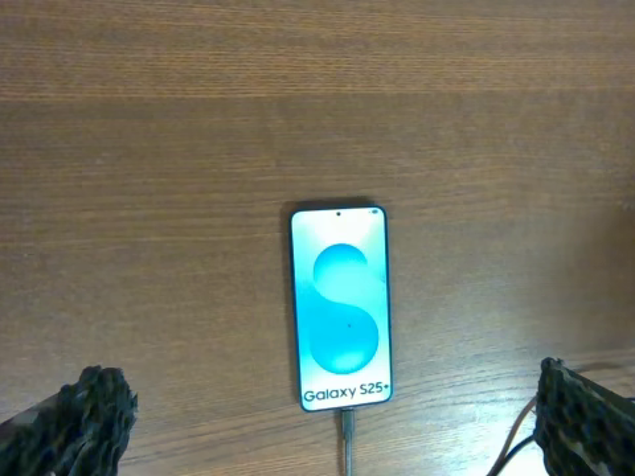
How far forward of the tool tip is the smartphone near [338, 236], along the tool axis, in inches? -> ~8.8 in
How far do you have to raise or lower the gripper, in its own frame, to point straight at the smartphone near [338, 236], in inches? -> down 2.7 in
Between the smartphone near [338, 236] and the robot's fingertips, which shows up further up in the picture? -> the smartphone near [338, 236]
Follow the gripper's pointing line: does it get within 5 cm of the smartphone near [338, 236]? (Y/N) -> N
